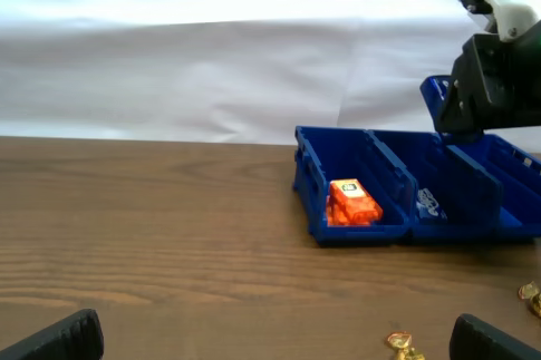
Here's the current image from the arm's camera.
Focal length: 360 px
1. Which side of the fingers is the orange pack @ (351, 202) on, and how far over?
right by 73 millimeters
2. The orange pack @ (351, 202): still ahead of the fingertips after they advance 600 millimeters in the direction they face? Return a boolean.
false
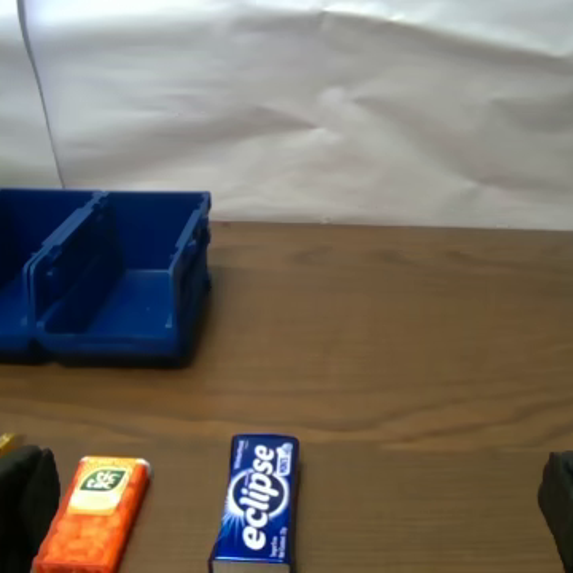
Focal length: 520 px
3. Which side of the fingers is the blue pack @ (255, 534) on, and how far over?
left by 24 millimeters
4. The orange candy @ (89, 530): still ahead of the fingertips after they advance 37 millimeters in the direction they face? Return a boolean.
true
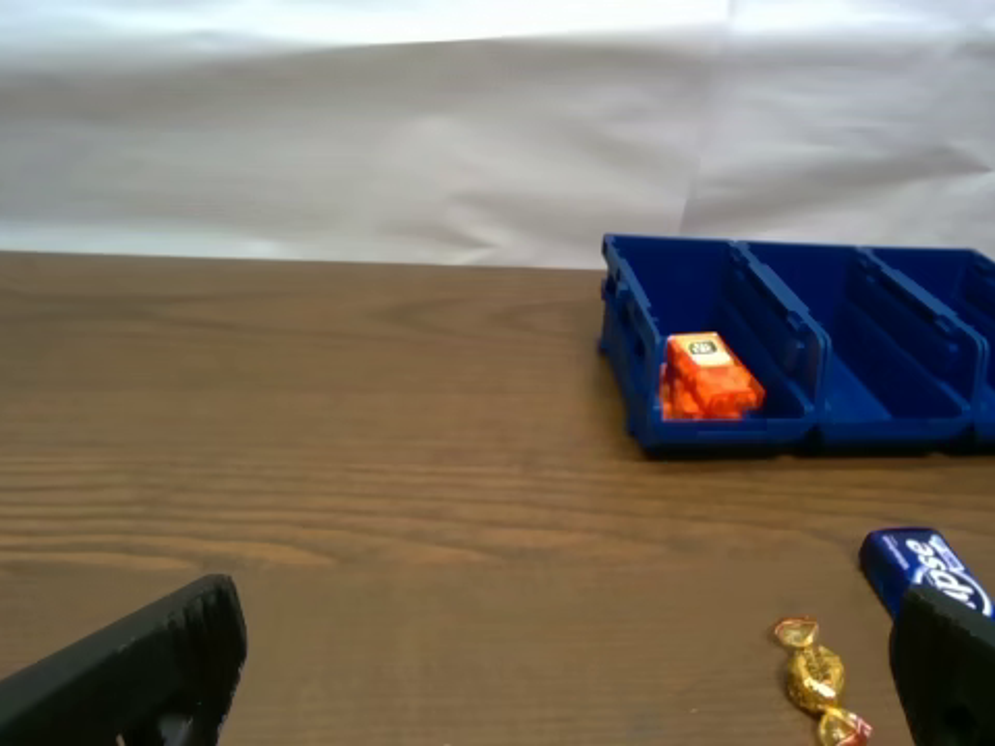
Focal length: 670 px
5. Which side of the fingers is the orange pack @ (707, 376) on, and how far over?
right by 73 millimeters
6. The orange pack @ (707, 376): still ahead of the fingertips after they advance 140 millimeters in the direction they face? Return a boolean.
true
